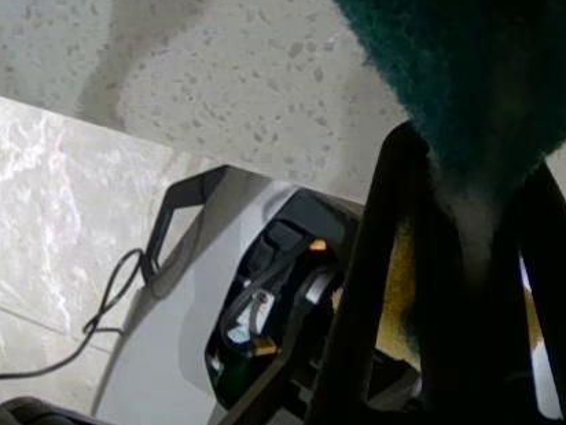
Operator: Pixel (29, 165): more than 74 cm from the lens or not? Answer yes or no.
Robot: yes
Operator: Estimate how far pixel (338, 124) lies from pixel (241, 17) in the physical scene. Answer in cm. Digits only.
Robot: 4.6
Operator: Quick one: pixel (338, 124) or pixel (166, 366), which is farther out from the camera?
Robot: pixel (166, 366)
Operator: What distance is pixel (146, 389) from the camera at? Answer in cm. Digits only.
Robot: 118.4
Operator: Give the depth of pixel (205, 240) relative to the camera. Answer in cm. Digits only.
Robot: 109.2
